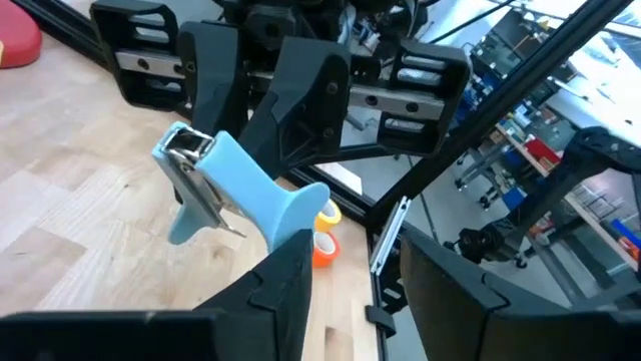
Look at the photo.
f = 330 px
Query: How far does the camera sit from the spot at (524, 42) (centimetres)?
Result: 382.8
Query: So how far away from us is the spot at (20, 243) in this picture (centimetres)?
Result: 27.6
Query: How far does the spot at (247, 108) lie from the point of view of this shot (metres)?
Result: 0.164
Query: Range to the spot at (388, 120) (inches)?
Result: 7.1
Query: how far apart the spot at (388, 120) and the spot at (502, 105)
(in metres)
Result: 0.416
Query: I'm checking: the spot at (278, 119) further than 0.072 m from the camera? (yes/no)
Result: Yes
